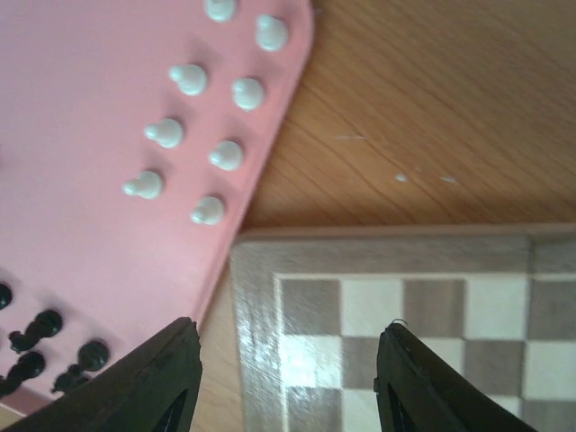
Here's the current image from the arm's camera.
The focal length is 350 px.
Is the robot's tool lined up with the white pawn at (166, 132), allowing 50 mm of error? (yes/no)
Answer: no
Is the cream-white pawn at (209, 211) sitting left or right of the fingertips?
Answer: left
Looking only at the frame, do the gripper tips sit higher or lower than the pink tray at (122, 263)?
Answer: lower
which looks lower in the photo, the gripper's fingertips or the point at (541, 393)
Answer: the point at (541, 393)
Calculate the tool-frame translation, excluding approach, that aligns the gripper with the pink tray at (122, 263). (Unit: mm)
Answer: 104 mm to the left / 48 mm down
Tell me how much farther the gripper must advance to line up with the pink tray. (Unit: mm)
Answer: 108 mm
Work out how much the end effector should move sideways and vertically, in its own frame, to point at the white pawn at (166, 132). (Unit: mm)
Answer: 68 mm to the left / 30 mm up
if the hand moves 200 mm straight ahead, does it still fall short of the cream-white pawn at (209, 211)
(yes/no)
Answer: no
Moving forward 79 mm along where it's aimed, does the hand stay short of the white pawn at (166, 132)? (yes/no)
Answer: yes
